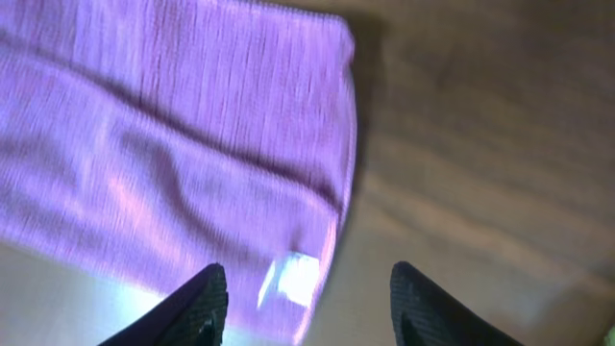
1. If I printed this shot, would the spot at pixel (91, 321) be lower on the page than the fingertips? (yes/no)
yes
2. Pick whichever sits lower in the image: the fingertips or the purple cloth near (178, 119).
the fingertips
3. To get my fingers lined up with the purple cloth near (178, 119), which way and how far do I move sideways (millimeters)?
left 68 mm
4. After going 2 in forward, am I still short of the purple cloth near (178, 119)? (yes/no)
yes
